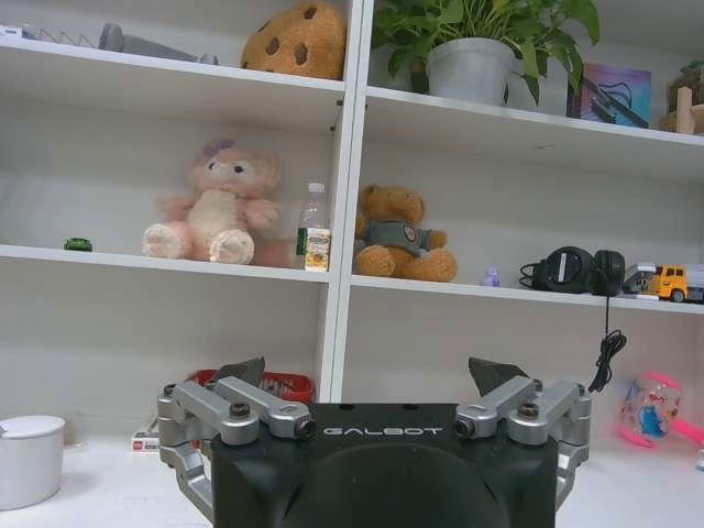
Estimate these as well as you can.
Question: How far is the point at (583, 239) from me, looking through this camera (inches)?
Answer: It's about 42.9 inches away.

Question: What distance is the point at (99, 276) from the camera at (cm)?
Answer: Estimated at 93.3 centimetres.

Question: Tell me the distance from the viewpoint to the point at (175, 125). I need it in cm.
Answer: I'd say 96.3 centimetres.

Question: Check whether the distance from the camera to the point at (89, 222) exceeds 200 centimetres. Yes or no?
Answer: No

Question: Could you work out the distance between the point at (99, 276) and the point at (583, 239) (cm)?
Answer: roughly 115.7 centimetres

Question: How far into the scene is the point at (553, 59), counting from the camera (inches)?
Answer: 42.1 inches from the camera.

